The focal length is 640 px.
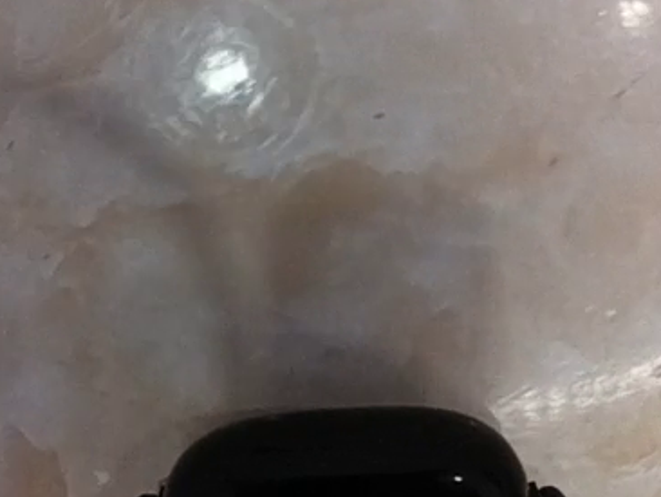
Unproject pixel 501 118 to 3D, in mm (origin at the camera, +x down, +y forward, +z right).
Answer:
(-21, 102, 28)

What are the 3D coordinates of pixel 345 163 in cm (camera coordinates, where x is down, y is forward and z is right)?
(-1.4, 10.2, 0.2)

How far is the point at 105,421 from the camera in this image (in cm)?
10.3

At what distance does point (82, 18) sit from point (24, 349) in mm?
57

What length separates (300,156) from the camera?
0.332 ft

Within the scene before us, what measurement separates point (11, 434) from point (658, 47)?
0.137m

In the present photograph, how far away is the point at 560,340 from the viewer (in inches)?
4.18

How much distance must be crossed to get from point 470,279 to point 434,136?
0.080ft

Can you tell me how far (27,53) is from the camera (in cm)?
9.7

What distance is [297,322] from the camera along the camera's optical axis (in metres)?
0.104

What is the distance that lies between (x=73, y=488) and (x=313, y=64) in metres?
0.086

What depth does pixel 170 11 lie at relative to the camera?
0.098 meters

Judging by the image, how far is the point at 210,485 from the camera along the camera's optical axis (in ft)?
0.257

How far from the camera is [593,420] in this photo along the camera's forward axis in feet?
0.355

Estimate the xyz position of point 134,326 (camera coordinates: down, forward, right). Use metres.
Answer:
(0.013, 0.102, -0.032)

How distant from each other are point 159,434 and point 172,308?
23mm

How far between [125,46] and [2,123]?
25 millimetres

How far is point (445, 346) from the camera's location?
0.105m
